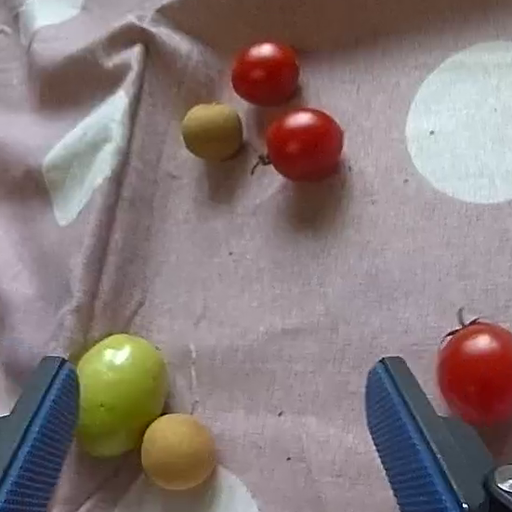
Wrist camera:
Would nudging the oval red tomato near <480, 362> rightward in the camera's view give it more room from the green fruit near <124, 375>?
yes
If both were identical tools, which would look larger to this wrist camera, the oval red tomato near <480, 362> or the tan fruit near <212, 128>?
the oval red tomato
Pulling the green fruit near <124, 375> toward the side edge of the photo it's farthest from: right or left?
right
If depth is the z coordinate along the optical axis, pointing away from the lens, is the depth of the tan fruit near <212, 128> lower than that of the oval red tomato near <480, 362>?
no
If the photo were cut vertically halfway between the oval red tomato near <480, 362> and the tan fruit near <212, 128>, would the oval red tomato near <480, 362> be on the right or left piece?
right
